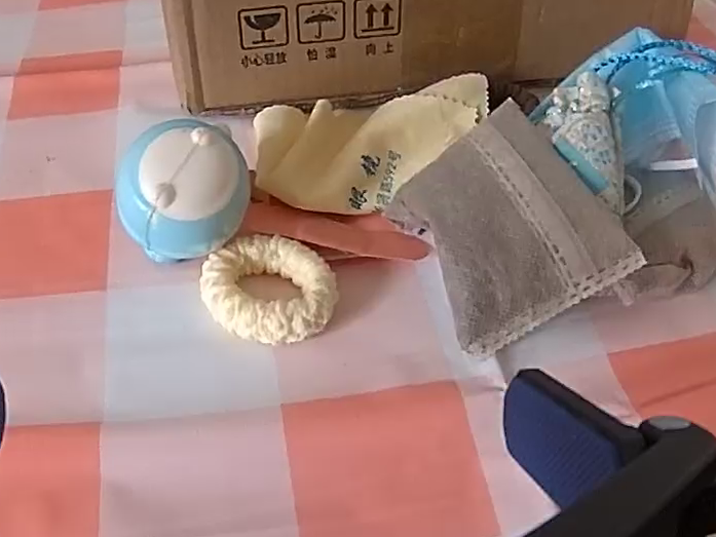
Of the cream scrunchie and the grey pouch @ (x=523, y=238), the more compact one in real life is the cream scrunchie.
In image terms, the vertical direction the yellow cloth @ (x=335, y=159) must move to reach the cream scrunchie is down.
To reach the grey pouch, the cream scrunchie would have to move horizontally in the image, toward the right.
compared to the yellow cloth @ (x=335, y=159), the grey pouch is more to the right in this shot.
